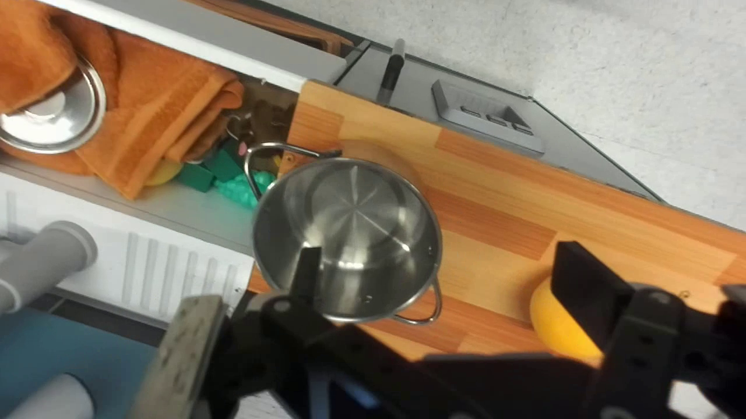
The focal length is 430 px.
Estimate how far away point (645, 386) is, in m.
0.077
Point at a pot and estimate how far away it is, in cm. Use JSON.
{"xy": [356, 215], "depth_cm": 34.9}
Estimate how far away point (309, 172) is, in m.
0.313
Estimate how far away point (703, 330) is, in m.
0.113
